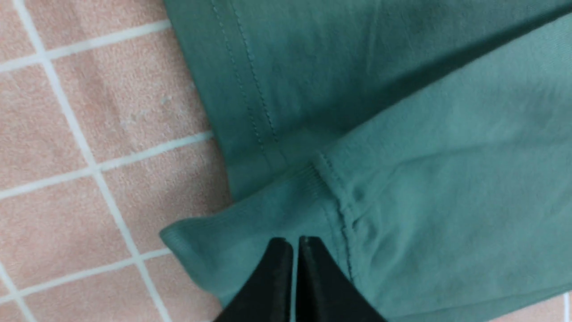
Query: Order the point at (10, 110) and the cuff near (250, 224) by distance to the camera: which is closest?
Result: The point at (10, 110).
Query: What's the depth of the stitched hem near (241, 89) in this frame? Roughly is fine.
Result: 148 mm.
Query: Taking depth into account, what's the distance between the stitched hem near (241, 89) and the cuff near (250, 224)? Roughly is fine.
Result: 54 mm.
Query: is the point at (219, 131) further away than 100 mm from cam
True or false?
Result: True.
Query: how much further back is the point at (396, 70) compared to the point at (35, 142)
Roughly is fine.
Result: 23 mm.
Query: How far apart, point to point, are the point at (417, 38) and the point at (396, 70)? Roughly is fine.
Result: 14 mm.
